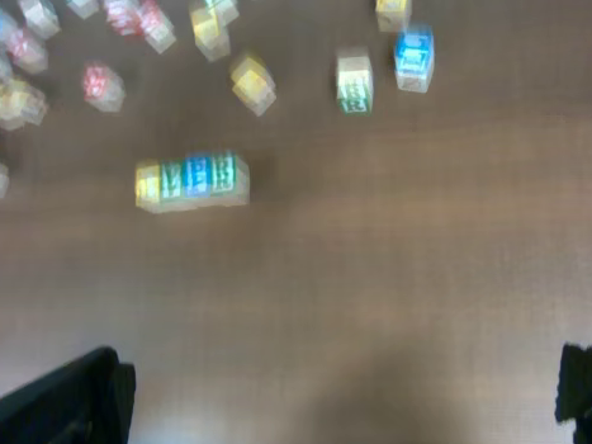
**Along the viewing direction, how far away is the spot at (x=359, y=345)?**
Approximately 36.2cm

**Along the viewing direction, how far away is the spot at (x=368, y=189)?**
Approximately 39.9cm

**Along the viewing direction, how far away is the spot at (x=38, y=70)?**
Approximately 62.3cm

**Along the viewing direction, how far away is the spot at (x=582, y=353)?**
Approximately 7.9cm

